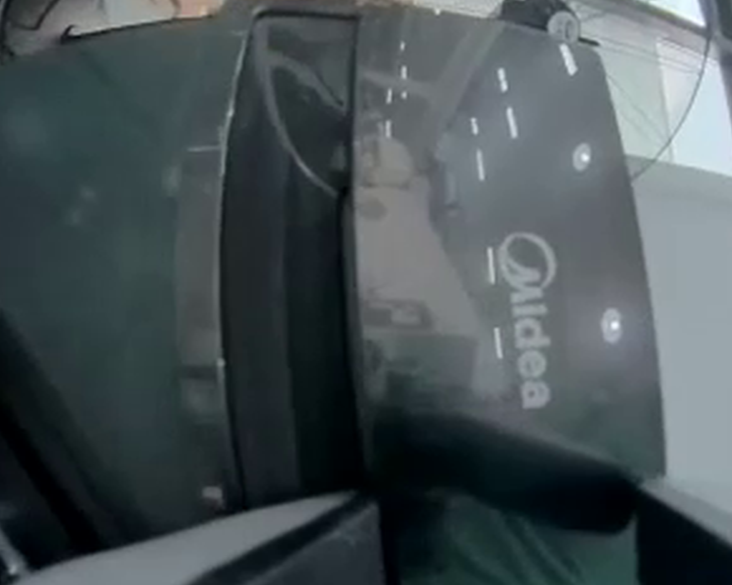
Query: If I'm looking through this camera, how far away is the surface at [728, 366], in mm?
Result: The depth is 790 millimeters.
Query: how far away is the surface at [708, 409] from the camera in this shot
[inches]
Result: It's about 30.9 inches away.
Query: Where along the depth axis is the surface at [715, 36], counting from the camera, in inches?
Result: 44.5 inches, roughly.
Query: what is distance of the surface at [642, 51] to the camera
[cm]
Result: 121.6 centimeters, roughly.
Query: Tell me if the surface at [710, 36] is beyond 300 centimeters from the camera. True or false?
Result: False.
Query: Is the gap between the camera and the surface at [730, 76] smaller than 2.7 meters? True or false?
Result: True.
